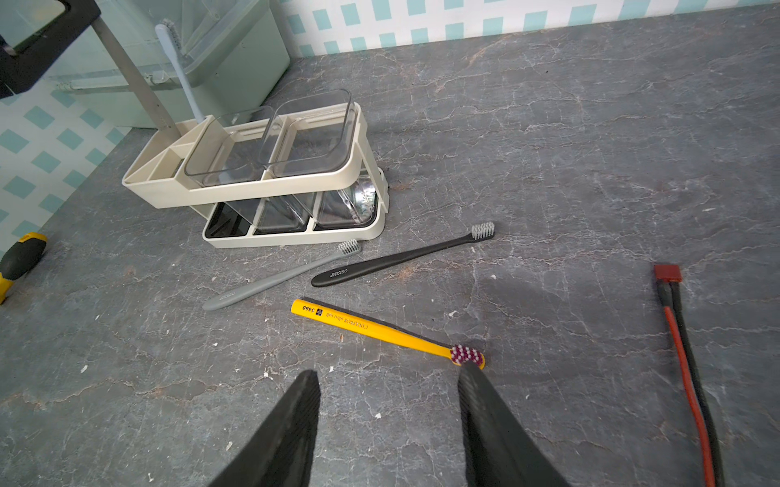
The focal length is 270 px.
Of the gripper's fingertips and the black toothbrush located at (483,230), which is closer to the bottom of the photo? the gripper's fingertips
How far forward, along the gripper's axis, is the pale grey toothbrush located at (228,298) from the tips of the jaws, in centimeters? 17.3 centimeters
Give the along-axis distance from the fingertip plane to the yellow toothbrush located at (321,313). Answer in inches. 5.4 inches
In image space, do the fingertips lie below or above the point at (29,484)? above
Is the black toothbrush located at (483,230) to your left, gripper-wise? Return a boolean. false
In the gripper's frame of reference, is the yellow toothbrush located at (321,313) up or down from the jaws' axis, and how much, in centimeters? down by 8.9 centimeters
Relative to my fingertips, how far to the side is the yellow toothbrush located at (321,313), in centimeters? left by 6.1 centimeters
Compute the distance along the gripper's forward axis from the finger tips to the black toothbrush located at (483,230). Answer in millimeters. 165 millimeters
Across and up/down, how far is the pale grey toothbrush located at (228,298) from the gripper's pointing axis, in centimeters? left by 17.0 centimeters / down by 10.2 centimeters
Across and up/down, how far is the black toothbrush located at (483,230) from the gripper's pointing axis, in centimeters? right by 9.0 centimeters / down by 2.1 centimeters
